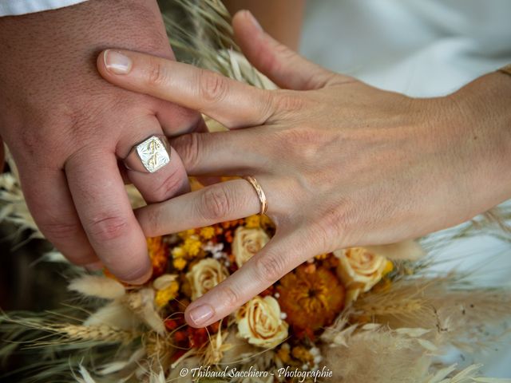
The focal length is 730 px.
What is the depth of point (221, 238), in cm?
39.2
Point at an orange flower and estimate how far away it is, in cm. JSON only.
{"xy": [310, 298], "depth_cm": 37.2}
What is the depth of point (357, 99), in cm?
40.0
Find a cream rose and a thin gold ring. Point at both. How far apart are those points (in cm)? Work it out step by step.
Cream rose: at (360, 270), depth ~ 37.4 cm
Thin gold ring: at (259, 193), depth ~ 35.9 cm
Gap across the image ~ 6.5 cm
Depth gap = 37.4 - 35.9 = 1.5 cm
Total distance = sqrt(gap across the image**2 + depth gap**2) = sqrt(6.5**2 + 1.5**2) = 6.7 cm
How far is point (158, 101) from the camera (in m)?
0.36
